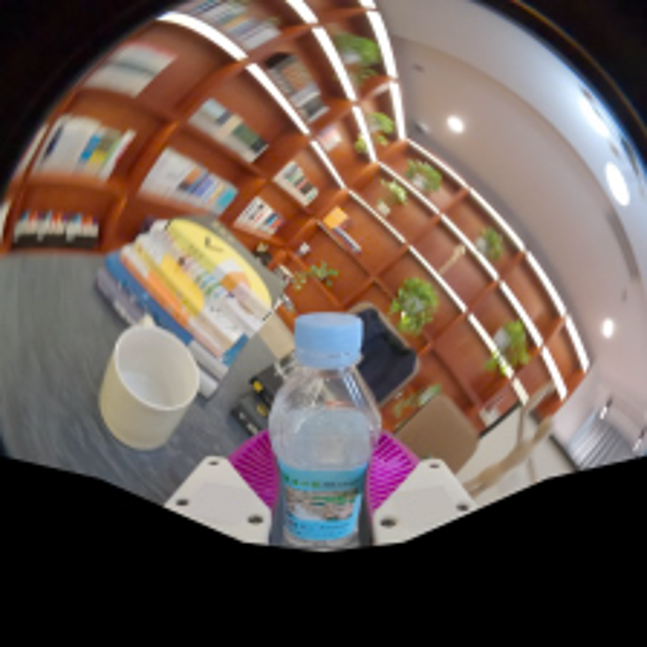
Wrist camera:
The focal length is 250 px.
depth at the spot at [405, 298]: 2.03 metres
depth of the spot at [385, 293]: 2.25 metres
depth of the spot at [270, 252]: 2.57 metres
the spot at [512, 324] distance from viewpoint: 1.73 metres
the spot at [504, 414] observed depth: 1.05 metres
the spot at [223, 400] depth: 0.30 metres
camera-to-spot at [417, 128] distance: 1.84 metres
